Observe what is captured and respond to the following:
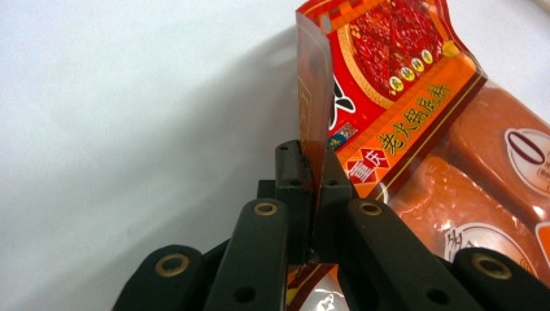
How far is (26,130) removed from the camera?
100 millimetres

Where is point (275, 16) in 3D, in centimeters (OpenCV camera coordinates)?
(0.0, -7.9, 15.8)

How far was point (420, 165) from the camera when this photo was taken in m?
0.116

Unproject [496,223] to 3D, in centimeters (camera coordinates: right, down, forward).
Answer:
(8.5, 2.6, 10.7)

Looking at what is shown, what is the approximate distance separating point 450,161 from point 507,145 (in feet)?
0.105

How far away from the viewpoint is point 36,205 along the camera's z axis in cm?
9.1

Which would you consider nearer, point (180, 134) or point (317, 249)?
point (317, 249)

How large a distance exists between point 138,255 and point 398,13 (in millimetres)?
171

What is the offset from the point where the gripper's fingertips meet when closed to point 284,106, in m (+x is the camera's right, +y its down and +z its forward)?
(-0.005, -0.030, 0.019)

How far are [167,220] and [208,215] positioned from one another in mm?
14

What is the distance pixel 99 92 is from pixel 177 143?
38 mm

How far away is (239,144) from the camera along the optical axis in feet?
0.387

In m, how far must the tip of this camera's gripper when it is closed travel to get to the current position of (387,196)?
0.035

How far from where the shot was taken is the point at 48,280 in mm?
83

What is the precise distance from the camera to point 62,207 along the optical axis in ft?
0.303

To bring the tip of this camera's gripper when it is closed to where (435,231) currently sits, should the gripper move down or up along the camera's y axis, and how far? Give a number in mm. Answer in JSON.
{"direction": "down", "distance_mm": 19}

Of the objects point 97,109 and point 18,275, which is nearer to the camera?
point 18,275

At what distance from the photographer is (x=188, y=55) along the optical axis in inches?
5.19

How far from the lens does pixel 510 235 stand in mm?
106

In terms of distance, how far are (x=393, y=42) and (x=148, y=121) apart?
12.7 cm

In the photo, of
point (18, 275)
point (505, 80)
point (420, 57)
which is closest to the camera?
point (18, 275)

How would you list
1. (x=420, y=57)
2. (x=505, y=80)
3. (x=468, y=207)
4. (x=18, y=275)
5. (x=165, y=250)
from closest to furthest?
(x=165, y=250), (x=18, y=275), (x=468, y=207), (x=420, y=57), (x=505, y=80)

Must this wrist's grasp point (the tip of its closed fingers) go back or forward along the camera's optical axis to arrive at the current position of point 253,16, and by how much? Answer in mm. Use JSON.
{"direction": "forward", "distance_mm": 40}

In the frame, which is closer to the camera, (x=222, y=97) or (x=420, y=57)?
(x=222, y=97)

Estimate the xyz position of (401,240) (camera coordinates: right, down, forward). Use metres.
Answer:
(0.027, 0.018, 0.060)

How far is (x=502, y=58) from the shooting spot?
194mm

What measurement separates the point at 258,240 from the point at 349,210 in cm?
2.6
